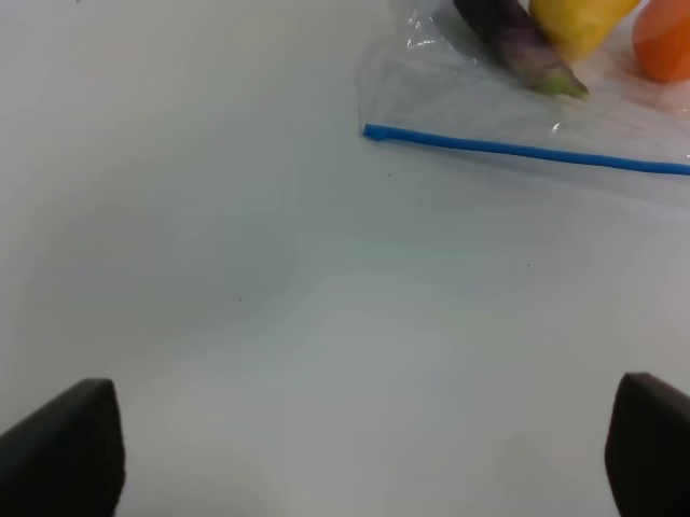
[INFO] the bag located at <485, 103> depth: 40.3 cm.
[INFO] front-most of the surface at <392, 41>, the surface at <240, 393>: The surface at <240, 393>.
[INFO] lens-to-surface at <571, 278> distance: 37.7 cm.
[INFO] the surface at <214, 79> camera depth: 41.4 cm.
